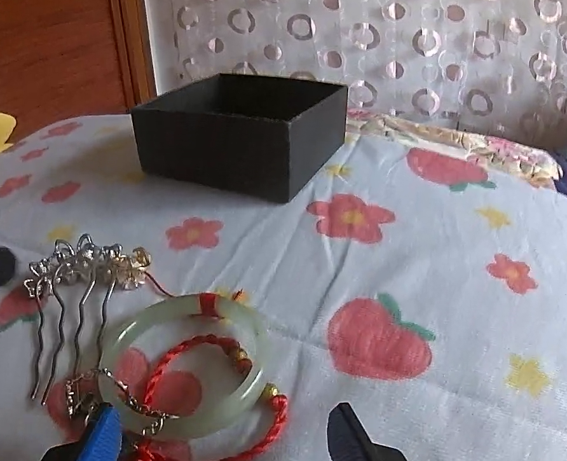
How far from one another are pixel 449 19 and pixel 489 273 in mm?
1941

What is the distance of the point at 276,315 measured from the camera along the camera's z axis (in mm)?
177

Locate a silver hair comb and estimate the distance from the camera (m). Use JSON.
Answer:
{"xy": [77, 266], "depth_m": 0.191}

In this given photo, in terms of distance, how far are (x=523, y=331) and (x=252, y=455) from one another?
150 millimetres

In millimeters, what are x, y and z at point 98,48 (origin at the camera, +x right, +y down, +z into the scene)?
(-570, -638, 1104)

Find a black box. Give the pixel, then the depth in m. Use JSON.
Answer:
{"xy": [239, 138], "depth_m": 0.246}

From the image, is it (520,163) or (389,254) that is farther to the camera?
(520,163)

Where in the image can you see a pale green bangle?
(131, 329)

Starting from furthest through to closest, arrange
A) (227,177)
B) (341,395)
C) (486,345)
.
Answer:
(227,177) > (486,345) > (341,395)

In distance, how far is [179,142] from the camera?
26.7 centimetres

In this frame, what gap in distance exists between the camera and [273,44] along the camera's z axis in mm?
1986

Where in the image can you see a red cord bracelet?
(227,453)

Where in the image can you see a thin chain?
(143, 408)

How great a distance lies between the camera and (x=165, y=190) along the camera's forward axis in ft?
0.913

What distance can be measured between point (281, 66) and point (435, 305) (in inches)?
82.18

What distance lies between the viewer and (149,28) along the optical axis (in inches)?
81.86

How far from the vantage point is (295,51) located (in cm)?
197.8

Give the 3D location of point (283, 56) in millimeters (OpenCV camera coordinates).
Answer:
(28, -961, 2014)

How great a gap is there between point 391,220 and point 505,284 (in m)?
0.083

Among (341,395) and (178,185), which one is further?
(178,185)

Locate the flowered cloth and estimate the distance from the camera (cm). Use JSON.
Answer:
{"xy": [481, 329], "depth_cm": 17.3}

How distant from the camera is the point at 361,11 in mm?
1758

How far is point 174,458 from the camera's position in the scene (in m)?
0.115
